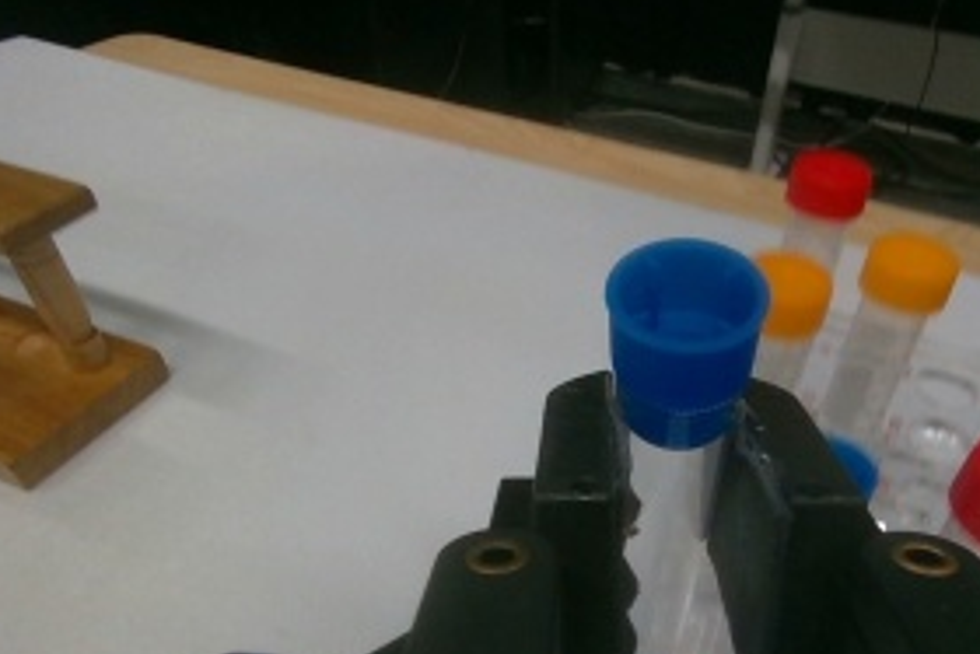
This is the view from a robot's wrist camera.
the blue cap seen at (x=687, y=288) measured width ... 13 mm.
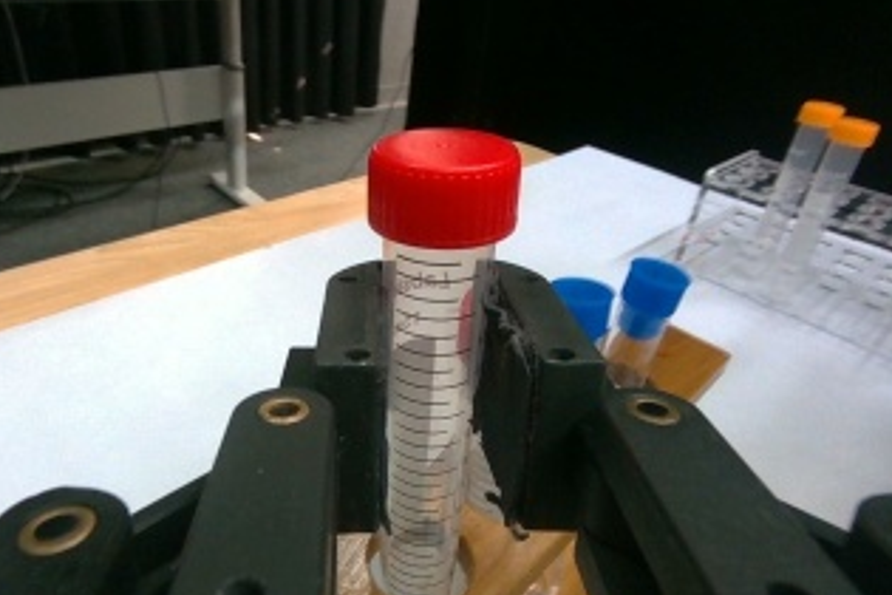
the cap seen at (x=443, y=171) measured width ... 18 mm.
